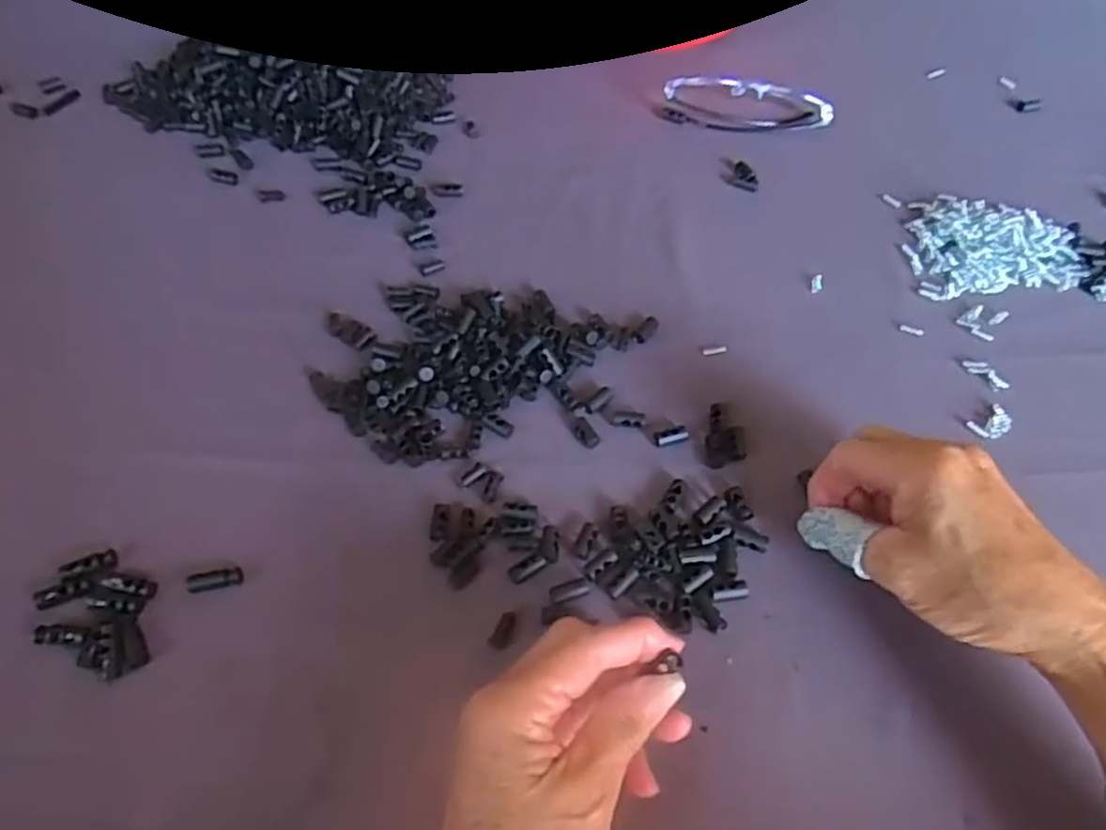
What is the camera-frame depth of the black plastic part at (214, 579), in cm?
35.5
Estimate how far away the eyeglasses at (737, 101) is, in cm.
59.4
